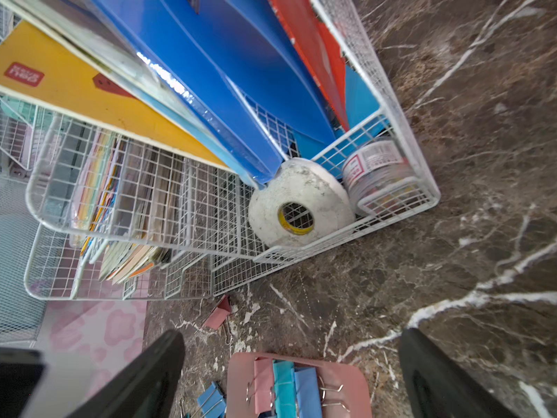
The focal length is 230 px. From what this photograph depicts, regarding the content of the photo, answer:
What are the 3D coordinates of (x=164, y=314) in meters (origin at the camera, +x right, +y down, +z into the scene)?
(-0.296, 0.256, 0.619)

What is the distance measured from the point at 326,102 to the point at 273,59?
0.238 ft

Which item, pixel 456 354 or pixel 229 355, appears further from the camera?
pixel 229 355

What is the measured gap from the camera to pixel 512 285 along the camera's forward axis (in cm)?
15.8

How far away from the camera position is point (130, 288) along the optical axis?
33.0 centimetres

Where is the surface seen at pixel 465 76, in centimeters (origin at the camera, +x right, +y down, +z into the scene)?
(17.2, -11.4, 20.8)

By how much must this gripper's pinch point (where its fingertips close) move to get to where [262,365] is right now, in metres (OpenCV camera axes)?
(-0.024, 0.133, 0.199)

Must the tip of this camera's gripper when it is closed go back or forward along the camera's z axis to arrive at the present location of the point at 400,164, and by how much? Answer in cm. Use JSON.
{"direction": "forward", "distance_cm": 9.0}

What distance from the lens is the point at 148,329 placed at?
0.684 metres

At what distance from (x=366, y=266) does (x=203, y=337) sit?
0.362 m

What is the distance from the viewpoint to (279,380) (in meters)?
0.263

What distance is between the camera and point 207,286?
0.482 metres

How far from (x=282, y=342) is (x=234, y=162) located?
22.1 cm

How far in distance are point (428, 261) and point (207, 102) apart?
22.9 centimetres

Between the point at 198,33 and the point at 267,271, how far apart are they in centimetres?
27.3

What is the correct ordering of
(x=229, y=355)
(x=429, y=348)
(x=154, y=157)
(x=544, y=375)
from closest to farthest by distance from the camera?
(x=429, y=348), (x=544, y=375), (x=154, y=157), (x=229, y=355)

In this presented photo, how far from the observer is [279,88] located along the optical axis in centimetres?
21.9

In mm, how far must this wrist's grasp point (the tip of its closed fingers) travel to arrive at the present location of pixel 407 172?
151

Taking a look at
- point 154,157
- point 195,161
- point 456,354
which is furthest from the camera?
point 195,161

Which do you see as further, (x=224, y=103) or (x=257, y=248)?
(x=257, y=248)

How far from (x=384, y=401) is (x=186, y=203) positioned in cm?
25.0

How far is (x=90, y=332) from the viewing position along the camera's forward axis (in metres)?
0.661

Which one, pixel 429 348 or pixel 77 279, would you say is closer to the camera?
pixel 429 348

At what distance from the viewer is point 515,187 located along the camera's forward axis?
168 mm

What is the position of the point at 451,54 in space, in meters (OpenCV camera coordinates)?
(0.169, -0.140, 0.221)

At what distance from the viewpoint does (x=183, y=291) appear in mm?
559

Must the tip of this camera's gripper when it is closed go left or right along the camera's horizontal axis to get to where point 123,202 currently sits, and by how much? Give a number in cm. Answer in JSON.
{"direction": "left", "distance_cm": 12.9}
